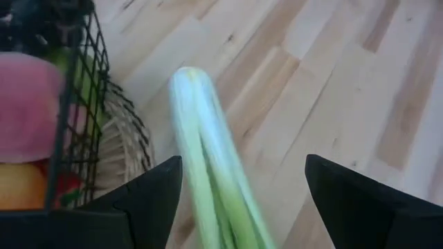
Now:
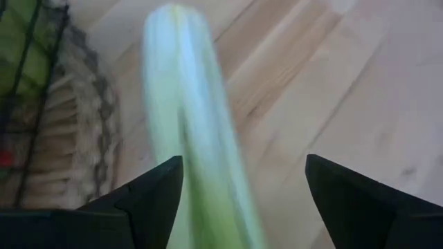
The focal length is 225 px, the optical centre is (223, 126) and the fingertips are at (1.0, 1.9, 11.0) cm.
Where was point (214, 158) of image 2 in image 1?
[226, 167]
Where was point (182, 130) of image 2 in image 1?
[203, 150]
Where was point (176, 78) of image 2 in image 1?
[196, 117]
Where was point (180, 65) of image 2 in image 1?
[197, 107]
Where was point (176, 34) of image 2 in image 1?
[193, 88]
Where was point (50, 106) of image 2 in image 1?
[104, 141]
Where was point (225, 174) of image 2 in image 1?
[233, 177]
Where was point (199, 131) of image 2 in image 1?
[214, 149]
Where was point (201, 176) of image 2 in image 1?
[219, 180]
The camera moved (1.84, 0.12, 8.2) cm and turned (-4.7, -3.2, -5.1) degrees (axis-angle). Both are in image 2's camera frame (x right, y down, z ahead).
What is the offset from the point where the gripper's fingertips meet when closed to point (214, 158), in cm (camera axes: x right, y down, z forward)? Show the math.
In image 1: (226, 167)
Lens distortion: small
With the camera's turn undone = (226, 167) rotated by (4.7, 3.2, 5.1) degrees = (236, 149)
Parallax in x = 236 - 214 = 22 px
Pixels from centre = 236 - 223 = 13 px
Depth = (focal length * move right - pixels from centre * move ahead) / parallax = (225 * 1.84 - 13 * 8.2) / 22 = (414 - 106.6) / 22 = 307.4 / 22 = 14.0 cm
Right of the camera = (x - centre x) * depth / focal length = (214 - 223) * 14.0 / 225 = -0.6 cm
Down from the camera = (y - centre y) * depth / focal length = (158 - 126) * 14.0 / 225 = 2.0 cm
From the fingertips = (right, down, depth) - fingertips = (-0.6, 2.0, 14.0) - (1.0, 1.9, 11.0) = (-1.6, 0.1, 3.0) cm
Between the fingers? no
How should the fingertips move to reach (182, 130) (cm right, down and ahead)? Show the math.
In image 1: (203, 150)
Lens distortion: small
With the camera's turn undone = (203, 150) rotated by (4.7, 3.2, 5.1) degrees = (214, 130)
Parallax in x = 214 - 182 = 32 px
Pixels from centre = 214 - 223 = -9 px
Depth = (focal length * move right - pixels from centre * move ahead) / parallax = (225 * 1.84 - (-9) * 8.2) / 32 = (414 - (-73.8)) / 32 = 487.8 / 32 = 15.2 cm
Right of the camera = (x - centre x) * depth / focal length = (182 - 223) * 15.2 / 225 = -2.8 cm
Down from the camera = (y - centre y) * depth / focal length = (130 - 126) * 15.2 / 225 = 0.3 cm
From the fingertips = (right, down, depth) - fingertips = (-2.8, 0.3, 15.2) - (1.0, 1.9, 11.0) = (-3.8, -1.6, 4.2) cm
Between the fingers? no
